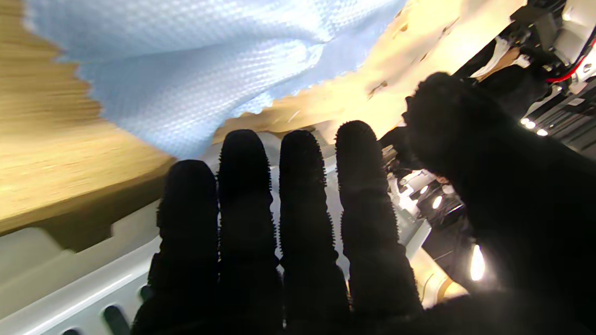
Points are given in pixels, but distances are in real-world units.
| straight-line distance the spot at pixel (50,26) to the spot at pixel (54,261) | 139 mm |
| camera-nearest of the spot at pixel (50,330) and the spot at pixel (246,265) | The spot at pixel (246,265) |
| the spot at pixel (221,68) camera range | 165 mm |
